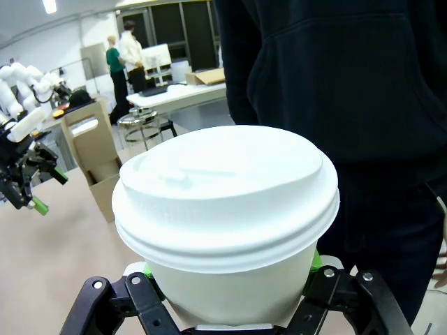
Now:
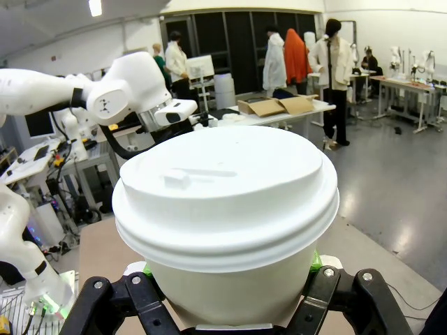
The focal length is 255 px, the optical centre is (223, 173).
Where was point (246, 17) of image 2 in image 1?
[204, 6]
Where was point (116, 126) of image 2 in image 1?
[61, 112]
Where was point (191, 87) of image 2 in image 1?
[147, 77]
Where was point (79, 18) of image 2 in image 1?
[35, 17]
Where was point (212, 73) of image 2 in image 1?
[169, 62]
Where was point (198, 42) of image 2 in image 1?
[154, 33]
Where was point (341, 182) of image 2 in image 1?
hidden
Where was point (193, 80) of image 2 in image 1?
[150, 70]
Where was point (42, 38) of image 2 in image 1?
[0, 40]
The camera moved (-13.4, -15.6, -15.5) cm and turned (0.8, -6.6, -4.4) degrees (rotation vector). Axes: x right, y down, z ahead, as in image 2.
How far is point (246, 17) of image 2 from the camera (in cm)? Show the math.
Match in image 1: (204, 6)
Lens distortion: too large to triangulate
Depth by eye ~ 606.7 cm
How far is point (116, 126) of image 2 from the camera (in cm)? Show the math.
Match in image 1: (61, 112)
Lens distortion: too large to triangulate
Depth by eye ~ 198.4 cm
